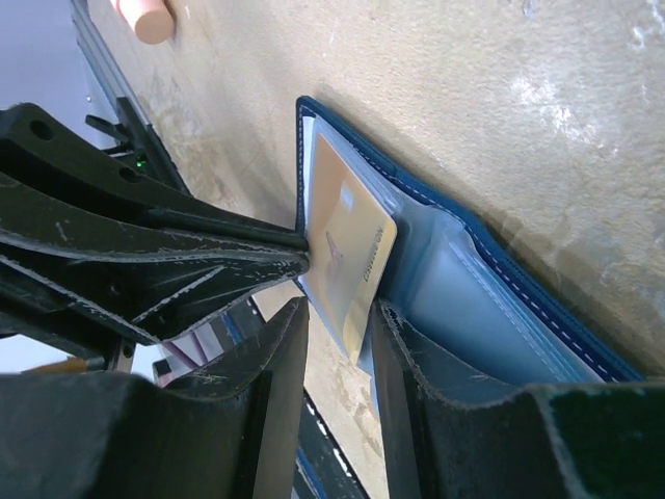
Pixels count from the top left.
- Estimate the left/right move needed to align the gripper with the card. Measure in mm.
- right by 5 millimeters
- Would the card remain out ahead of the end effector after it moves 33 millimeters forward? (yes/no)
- no
